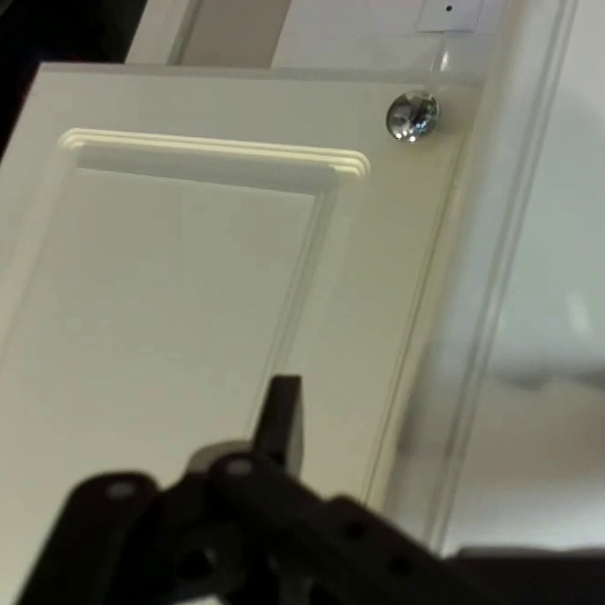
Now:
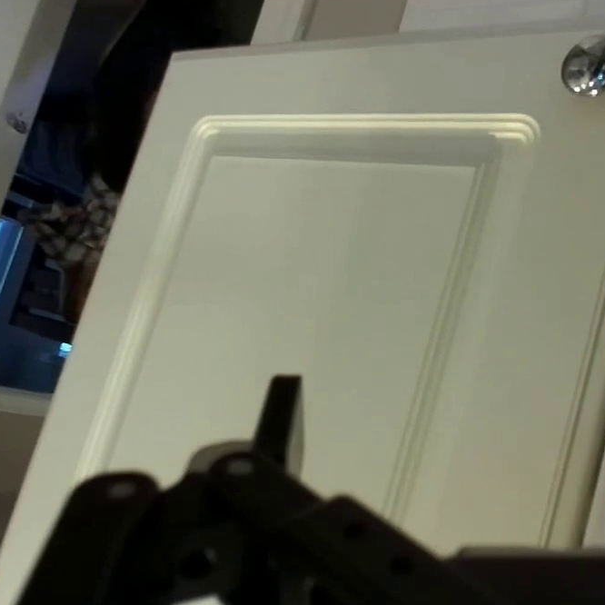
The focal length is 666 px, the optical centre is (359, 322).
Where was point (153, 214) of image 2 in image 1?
[16, 222]
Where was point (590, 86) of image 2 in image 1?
[409, 133]
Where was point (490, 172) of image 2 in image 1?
[329, 200]
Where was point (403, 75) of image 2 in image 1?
[258, 107]
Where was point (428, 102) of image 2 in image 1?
[278, 133]
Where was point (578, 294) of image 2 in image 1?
[393, 310]
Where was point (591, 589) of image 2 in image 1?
on the gripper
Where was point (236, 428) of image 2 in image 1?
[92, 428]
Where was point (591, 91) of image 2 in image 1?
[411, 137]
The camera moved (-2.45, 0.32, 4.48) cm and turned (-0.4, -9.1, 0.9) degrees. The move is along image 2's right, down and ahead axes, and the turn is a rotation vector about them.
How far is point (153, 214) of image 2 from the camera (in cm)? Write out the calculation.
Match in image 1: (16, 222)
Lens distortion: small
Corrected for the turn = (16, 222) rotated by (0.4, 9.1, -0.9) degrees = (139, 228)
Shift in x = 139 − 153 = -14 px
Pixels from centre = 139 − 359 = -220 px
Depth = (focal length × move right − pixels from centre × move ahead) / shift = (666 × (-2.45) − (-220) × 4.48) / (-14) = (-1631.7 − (-985.6)) / (-14) = -646.1 / (-14) = 46.1 cm
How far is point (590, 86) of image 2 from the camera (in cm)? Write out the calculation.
Match in image 1: (409, 133)
Lens distortion: small
Corrected for the turn = (409, 133) rotated by (0.4, 9.1, -0.9) degrees = (515, 122)
Shift in x = 515 − 590 = -75 px
Pixels from centre = 515 − 359 = 156 px
Depth = (focal length × move right − pixels from centre × move ahead) / shift = (666 × (-2.45) − 156 × 4.48) / (-75) = (-1631.7 − 698.88) / (-75) = -2330.58 / (-75) = 31.1 cm
